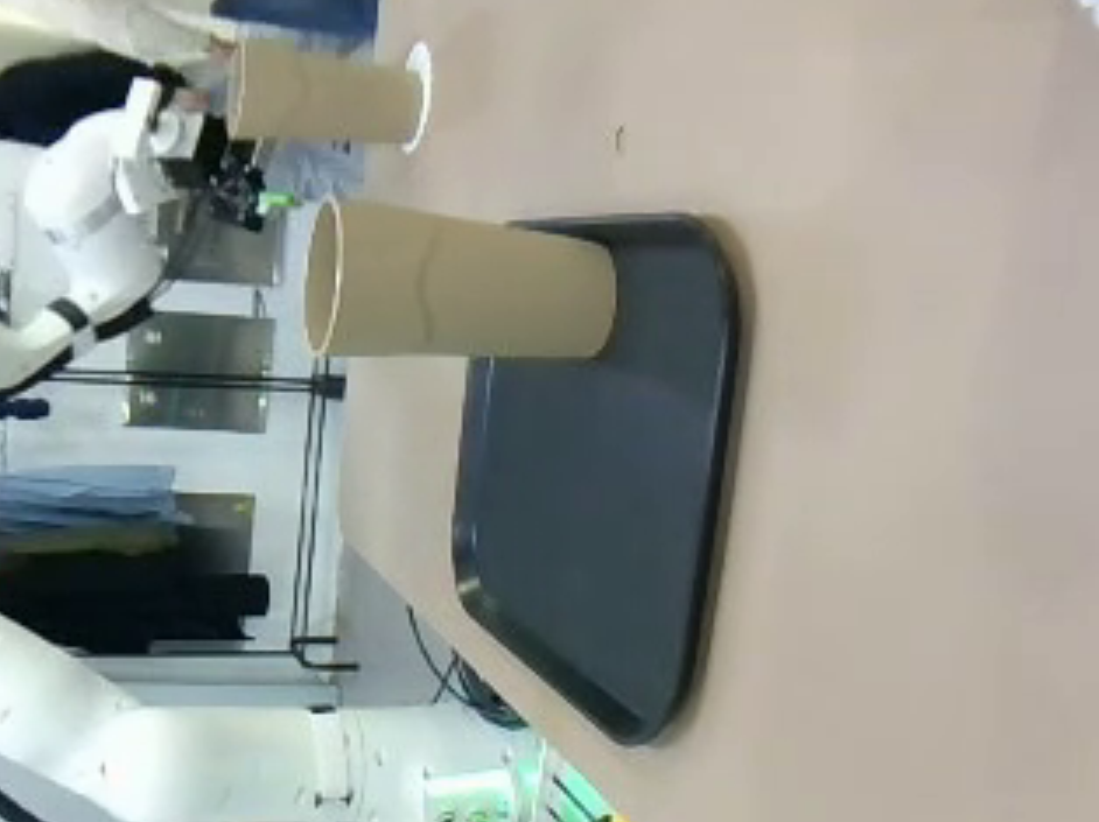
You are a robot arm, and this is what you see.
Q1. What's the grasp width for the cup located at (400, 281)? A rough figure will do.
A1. I'd estimate 7 centimetres.

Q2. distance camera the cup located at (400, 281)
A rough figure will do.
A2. That's 62 centimetres.

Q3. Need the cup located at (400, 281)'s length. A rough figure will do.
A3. Roughly 17 centimetres at its longest.

